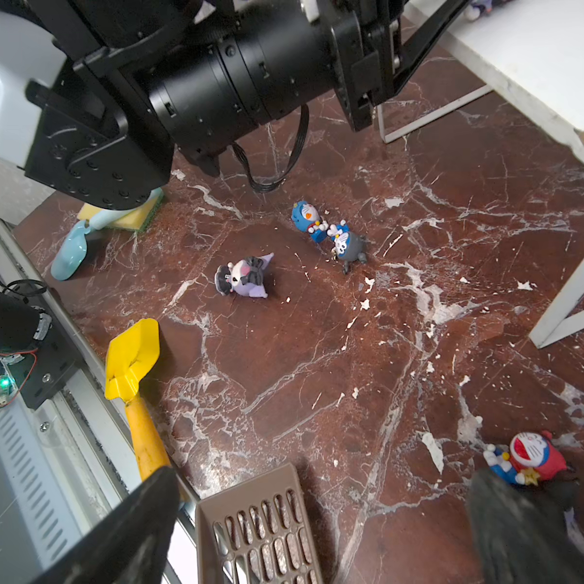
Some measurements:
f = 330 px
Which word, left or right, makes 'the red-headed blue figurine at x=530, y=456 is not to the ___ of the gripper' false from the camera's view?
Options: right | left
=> right
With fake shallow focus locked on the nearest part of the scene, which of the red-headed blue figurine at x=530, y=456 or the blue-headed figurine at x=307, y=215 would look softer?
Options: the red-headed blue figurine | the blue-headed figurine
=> the blue-headed figurine
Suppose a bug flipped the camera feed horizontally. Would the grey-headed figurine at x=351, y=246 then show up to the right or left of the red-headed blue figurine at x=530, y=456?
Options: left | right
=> right
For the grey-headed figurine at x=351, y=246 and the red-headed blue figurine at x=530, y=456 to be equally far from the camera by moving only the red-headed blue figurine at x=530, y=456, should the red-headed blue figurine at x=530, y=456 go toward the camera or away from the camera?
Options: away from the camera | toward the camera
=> away from the camera
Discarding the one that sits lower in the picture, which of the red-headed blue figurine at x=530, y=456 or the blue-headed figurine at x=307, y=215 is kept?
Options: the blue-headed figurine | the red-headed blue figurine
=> the blue-headed figurine
